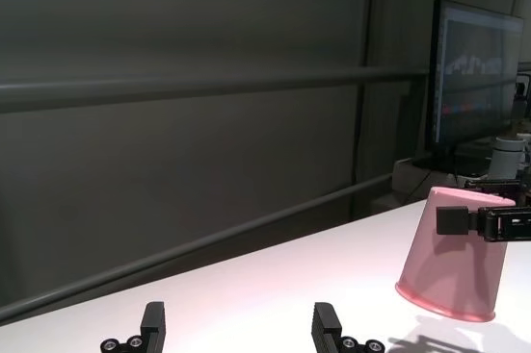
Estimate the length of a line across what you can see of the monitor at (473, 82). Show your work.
Actual size ~ 35.6 cm
Endpoints: (470, 139), (478, 9)
Size in pixels = sqrt((478 - 470)**2 + (139 - 9)**2) = 130 px
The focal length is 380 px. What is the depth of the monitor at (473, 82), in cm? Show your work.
Depth = focal length * actual size / size in pixels = 380 * 35.6 / 130 = 104.1 cm
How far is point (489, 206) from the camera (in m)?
0.248
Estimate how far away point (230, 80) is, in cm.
76.1
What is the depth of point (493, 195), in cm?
26.7
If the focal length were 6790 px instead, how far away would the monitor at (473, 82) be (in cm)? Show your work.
Depth = focal length * actual size / size in pixels = 6790 * 35.6 / 130 = 1859.4 cm
